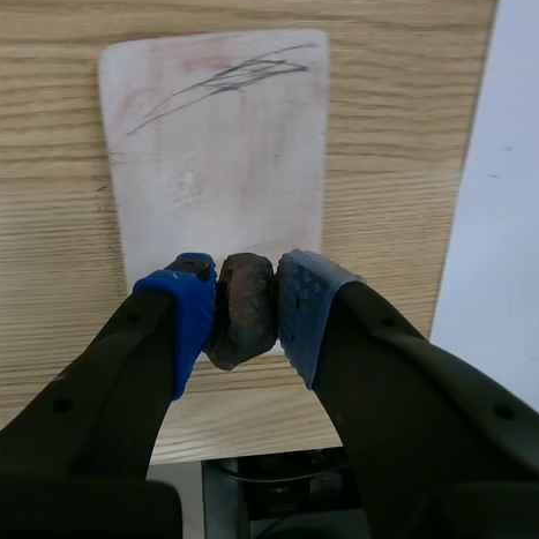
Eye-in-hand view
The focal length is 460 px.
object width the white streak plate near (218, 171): 5.7 centimeters
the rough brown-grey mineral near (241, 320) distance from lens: 12.7 centimeters
